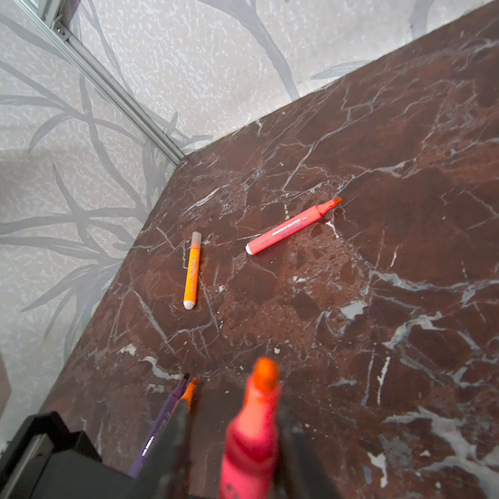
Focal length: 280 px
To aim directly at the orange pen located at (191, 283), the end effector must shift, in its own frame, down.
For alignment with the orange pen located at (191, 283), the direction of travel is left.
